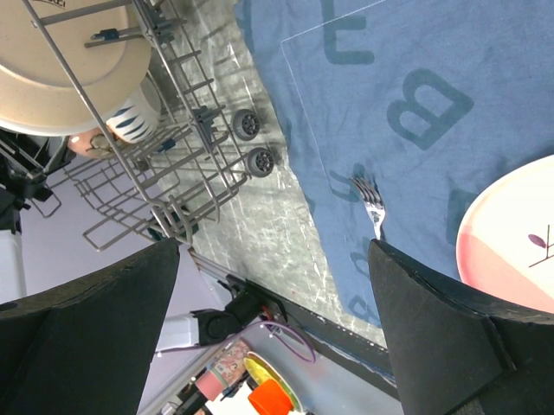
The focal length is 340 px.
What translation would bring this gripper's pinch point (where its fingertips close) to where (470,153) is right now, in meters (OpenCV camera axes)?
(0.135, -0.055, 0.085)

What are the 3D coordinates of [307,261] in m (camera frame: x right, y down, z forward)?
(0.035, 0.081, 0.496)

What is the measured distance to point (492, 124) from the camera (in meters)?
0.213

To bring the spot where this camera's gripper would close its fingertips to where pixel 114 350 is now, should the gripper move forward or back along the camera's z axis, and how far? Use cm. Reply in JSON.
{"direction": "back", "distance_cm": 5.3}

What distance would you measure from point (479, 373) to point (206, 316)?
652 millimetres

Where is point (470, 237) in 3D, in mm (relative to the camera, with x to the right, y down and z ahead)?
(145, 24, 263)

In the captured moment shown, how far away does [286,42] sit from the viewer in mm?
298

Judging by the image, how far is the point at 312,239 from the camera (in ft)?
1.492

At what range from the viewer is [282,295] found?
640 millimetres

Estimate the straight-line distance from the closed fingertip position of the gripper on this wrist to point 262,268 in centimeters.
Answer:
49.7

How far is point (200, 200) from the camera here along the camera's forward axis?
26.79 inches

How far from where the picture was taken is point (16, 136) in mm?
490

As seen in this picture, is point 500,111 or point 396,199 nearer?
point 500,111

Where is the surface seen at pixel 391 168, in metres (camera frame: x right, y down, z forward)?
(0.092, -0.032, 0.289)

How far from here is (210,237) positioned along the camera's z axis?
0.758 m

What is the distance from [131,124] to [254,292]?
41.9 centimetres

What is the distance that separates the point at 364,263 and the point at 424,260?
0.083 metres

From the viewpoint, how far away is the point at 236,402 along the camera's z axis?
108.2 cm

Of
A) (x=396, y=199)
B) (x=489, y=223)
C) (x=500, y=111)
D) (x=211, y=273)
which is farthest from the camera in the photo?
(x=211, y=273)

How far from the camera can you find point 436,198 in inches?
10.73

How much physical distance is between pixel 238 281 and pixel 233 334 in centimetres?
12.3

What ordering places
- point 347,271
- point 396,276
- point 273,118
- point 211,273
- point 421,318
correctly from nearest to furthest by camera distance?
1. point 421,318
2. point 396,276
3. point 273,118
4. point 347,271
5. point 211,273

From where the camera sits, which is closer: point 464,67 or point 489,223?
point 464,67

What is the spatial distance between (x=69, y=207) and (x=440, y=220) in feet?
2.506

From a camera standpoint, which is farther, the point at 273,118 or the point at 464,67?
the point at 273,118

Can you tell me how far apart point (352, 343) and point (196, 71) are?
0.458 metres

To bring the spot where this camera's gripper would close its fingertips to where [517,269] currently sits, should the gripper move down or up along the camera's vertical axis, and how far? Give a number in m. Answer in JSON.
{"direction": "down", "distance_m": 0.029}
